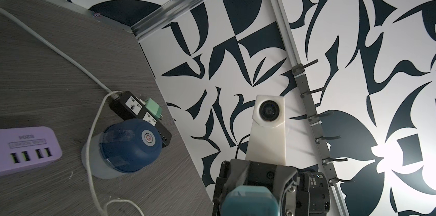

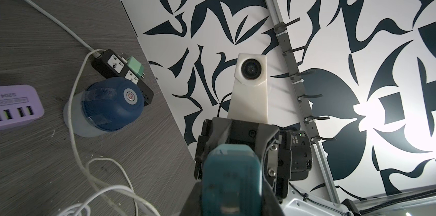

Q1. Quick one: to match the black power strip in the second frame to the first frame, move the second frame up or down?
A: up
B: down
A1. B

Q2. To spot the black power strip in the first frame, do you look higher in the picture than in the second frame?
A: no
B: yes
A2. A

